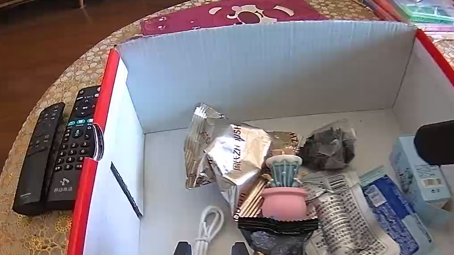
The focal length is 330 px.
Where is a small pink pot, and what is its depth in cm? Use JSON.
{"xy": [283, 201], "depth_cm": 24.4}
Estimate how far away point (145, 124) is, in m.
0.33
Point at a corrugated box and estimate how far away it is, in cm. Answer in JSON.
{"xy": [259, 70], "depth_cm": 28.8}
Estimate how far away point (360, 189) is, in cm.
24.2
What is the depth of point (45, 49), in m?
1.49
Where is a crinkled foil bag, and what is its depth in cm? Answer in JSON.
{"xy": [237, 155], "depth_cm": 26.6}
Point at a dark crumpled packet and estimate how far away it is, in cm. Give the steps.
Position in the image: (332, 146)
Endpoints: (299, 147), (355, 147)
Apparent span = 355 − 299 = 56 px
Real span ≈ 5.0 cm
Distance = focal length × real span / apparent span = 330 × 5.0 / 56 = 29.5 cm
